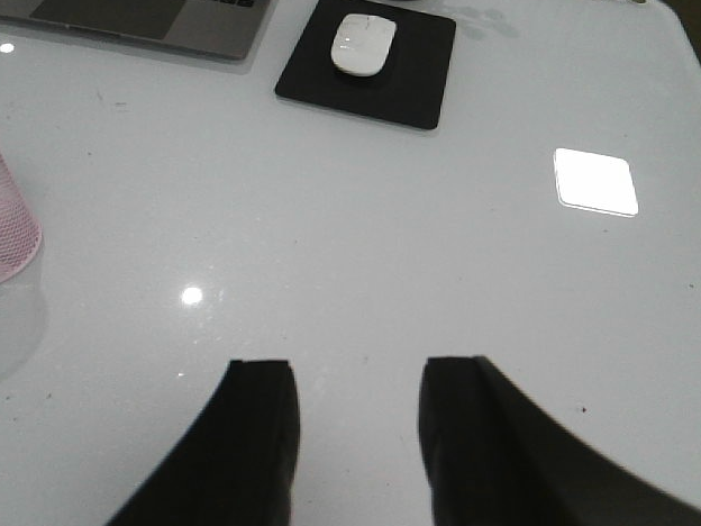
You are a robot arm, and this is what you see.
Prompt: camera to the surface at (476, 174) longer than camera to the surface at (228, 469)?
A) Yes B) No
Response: A

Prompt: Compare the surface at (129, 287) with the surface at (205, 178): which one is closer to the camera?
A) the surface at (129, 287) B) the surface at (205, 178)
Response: A

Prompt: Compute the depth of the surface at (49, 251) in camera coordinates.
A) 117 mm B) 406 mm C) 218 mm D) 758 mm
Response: B

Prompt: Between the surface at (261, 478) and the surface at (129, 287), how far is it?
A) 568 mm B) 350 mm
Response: B

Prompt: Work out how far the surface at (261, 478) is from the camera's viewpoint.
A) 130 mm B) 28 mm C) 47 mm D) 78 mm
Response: D

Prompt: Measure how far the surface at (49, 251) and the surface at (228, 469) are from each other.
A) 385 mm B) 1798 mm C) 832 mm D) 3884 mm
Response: A

